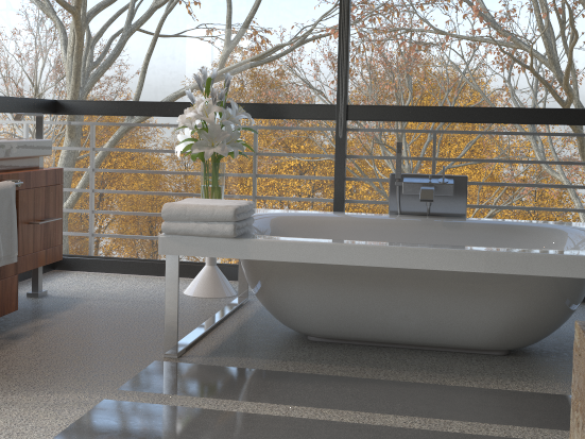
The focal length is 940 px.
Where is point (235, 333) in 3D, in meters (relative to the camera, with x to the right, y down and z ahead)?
(-0.26, 0.52, 4.33)

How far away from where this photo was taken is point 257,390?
3.42m

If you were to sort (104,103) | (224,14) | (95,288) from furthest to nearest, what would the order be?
1. (224,14)
2. (104,103)
3. (95,288)

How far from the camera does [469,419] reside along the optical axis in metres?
3.18

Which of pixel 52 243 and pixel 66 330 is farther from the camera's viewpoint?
pixel 52 243

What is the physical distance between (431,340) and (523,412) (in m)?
0.81

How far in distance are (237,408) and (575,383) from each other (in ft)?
6.60

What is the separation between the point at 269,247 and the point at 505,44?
50.7 feet

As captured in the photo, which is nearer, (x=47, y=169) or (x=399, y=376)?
(x=399, y=376)

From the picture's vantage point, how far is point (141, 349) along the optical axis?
3.97 metres

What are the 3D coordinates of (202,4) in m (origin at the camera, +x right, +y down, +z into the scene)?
(-0.75, -1.77, 7.70)

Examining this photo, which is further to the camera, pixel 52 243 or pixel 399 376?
pixel 52 243

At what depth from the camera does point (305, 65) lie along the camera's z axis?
7439 mm

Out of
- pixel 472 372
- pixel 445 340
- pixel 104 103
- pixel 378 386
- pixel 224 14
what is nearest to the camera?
pixel 378 386

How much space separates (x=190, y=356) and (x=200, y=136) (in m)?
1.56

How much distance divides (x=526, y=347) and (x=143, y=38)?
4.77 metres

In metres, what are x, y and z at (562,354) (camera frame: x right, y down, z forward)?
(1.16, 0.58, 4.14)

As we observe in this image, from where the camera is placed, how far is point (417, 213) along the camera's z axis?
196 inches

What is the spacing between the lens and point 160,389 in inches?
133

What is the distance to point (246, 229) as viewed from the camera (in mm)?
3880

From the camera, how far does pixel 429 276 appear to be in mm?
3843

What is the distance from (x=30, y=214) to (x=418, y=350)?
1934 mm

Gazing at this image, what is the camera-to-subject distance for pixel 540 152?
20070 mm
